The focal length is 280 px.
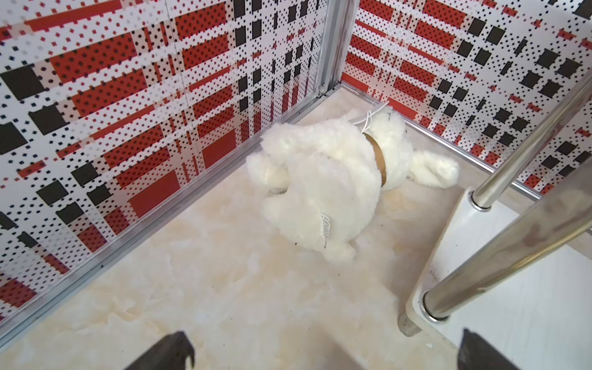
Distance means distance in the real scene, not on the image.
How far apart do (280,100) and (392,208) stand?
282 mm

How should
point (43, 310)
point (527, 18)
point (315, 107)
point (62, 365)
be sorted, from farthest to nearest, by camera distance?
point (315, 107)
point (527, 18)
point (43, 310)
point (62, 365)

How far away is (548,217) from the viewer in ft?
0.50

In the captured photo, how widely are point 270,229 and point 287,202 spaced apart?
61mm

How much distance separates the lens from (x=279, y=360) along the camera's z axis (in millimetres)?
286

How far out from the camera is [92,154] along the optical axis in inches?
12.17

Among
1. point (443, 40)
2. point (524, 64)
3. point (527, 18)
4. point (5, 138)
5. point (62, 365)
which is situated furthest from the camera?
point (443, 40)

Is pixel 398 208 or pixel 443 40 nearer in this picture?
pixel 398 208

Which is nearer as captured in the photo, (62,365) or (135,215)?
(62,365)

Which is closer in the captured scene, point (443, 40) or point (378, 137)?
point (378, 137)

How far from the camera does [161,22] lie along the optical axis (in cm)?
29.3

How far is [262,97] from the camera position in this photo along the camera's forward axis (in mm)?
491

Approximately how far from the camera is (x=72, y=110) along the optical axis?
0.27 m

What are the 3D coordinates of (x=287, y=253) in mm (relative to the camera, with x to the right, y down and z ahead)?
(-9, 80, 353)

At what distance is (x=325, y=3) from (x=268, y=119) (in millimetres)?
215

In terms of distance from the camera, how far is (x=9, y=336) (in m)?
0.32

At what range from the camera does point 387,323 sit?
0.31 metres

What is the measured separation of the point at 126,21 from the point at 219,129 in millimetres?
191

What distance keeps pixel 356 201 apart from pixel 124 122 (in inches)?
10.27

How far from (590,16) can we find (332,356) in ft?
1.67

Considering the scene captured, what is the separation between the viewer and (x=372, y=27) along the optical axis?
527mm

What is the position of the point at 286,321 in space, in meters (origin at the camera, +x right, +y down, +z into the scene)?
(-0.008, 0.138, 0.307)

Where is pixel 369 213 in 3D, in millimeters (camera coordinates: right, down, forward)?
(88, 31, 325)
